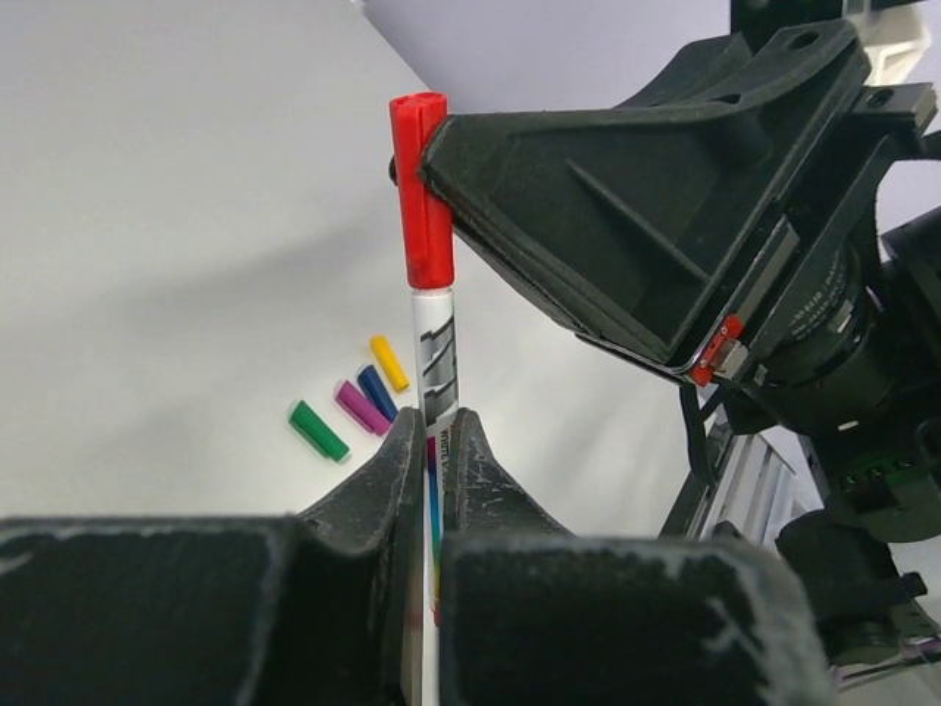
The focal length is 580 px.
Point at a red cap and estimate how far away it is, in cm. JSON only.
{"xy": [419, 113], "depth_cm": 11.6}
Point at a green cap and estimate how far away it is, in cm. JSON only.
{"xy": [312, 427], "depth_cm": 34.0}
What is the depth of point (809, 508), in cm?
65.7
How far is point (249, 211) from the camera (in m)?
0.42
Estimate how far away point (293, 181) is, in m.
0.46
